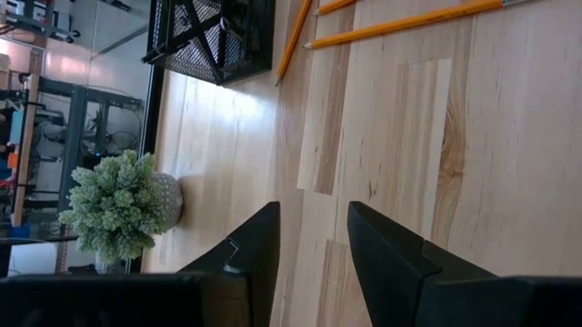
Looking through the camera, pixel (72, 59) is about 368 cm away.
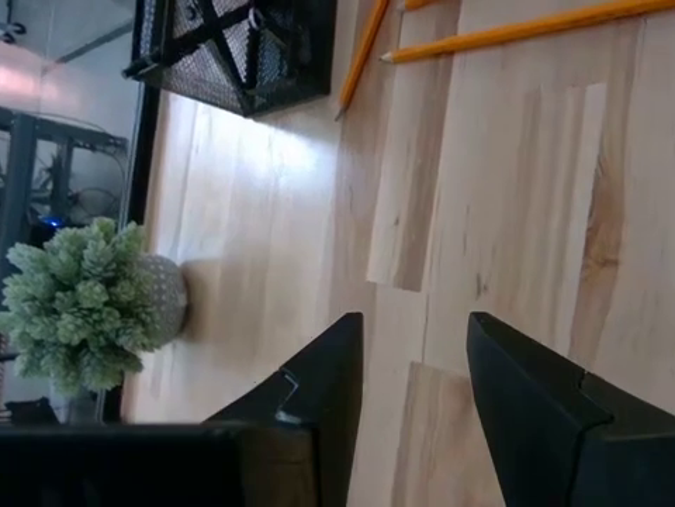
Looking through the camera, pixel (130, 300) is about 39 cm away.
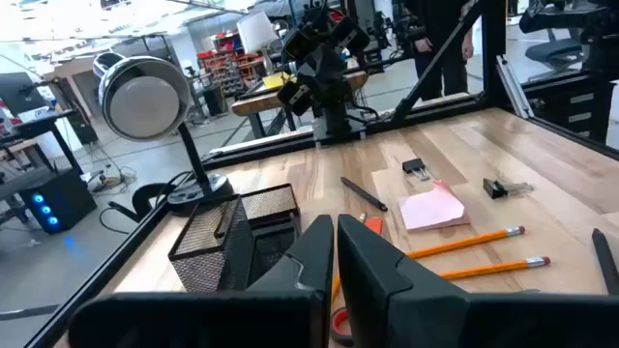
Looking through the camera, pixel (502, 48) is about 64 cm away.
